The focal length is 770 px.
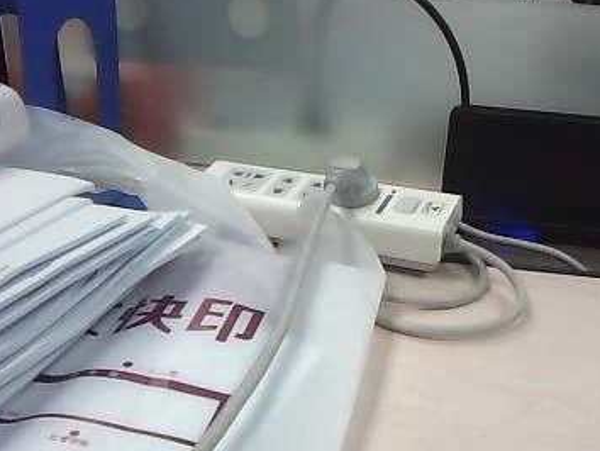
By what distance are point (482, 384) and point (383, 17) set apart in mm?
346

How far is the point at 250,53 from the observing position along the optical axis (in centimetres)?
68.2

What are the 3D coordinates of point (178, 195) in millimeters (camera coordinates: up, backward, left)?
(19, -535, 81)

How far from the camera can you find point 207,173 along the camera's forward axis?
561 millimetres

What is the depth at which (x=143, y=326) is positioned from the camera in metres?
0.398

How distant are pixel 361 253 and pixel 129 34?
1.075 ft

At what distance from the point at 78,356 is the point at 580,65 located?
1.515 ft

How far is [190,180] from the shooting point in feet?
1.801

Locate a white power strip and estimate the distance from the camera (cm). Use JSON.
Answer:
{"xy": [411, 229], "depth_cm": 51.1}

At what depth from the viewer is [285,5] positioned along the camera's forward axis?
65.8 cm

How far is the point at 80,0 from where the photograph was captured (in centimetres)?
62.2

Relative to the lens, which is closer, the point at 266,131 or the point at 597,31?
the point at 597,31

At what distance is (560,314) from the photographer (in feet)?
1.598

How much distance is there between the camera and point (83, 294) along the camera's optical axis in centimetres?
38.0

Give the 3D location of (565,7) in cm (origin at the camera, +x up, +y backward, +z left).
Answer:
(17.3, -61.2, -21.1)

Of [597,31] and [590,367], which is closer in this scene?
[590,367]

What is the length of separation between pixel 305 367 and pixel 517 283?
0.195 metres
